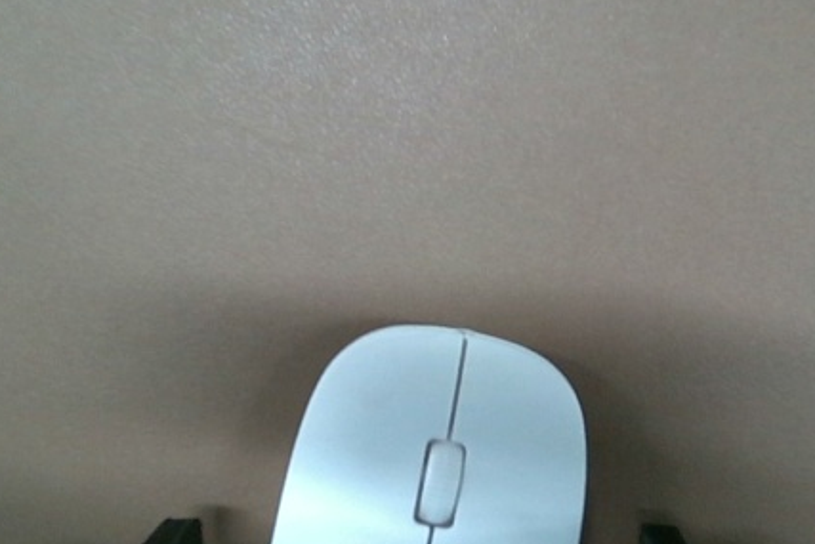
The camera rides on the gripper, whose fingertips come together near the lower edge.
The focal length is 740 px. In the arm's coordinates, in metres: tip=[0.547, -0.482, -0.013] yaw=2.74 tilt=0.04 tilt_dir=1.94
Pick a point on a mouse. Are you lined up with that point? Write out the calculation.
Mouse: pixel (424, 529)
Spot straight below the gripper: (421, 540)
Gap right in the picture ~ 0.002 m
Gap up in the picture ~ 0.014 m
Picture right, in the arm's axes = (cos(yaw), sin(yaw)) = (cos(2.74), sin(2.74)) = (-0.920, 0.391)
Picture up, in the arm's axes = (-sin(yaw), cos(yaw)) = (-0.391, -0.920)
Move = gap right * picture right + gap up * picture up = 0.002 * (-0.920, 0.391) + 0.014 * (-0.391, -0.920) = (-0.007, -0.012) m
New position = tip + move = (0.547, -0.482) + (-0.007, -0.012) = (0.540, -0.494) m
Distance to move = sqrt((-0.007)**2 + (-0.012)**2) = 0.014 m
Lined up (within 0.02 m)? 0.014 < 0.02, so yes
